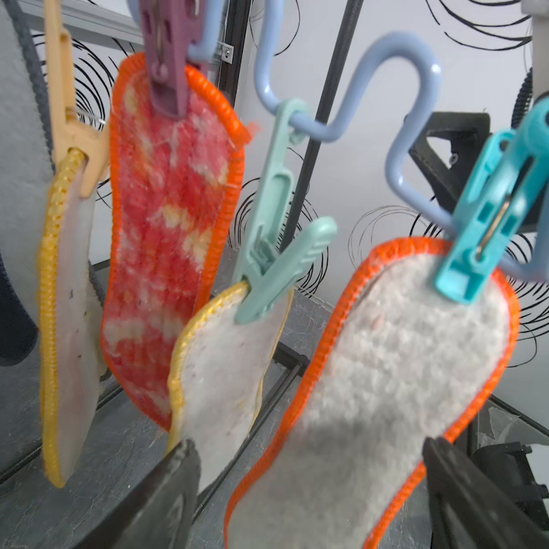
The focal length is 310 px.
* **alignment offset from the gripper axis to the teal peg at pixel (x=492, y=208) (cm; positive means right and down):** 5.2, -6.5
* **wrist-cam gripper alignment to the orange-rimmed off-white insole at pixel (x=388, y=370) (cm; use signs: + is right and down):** 2.6, -1.6
